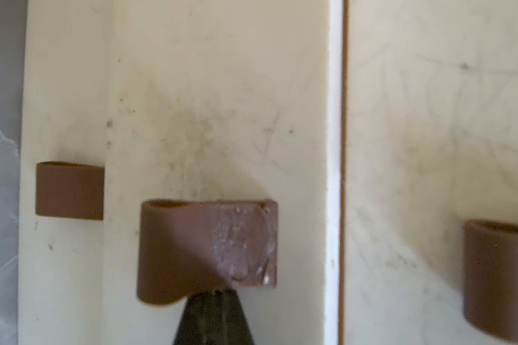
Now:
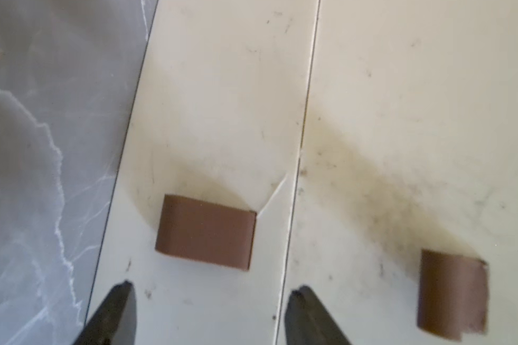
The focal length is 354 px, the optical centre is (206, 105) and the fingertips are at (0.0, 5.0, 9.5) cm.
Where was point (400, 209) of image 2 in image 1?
[193, 150]
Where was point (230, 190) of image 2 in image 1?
[92, 149]
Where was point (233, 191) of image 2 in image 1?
[94, 150]
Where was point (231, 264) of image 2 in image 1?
[91, 217]
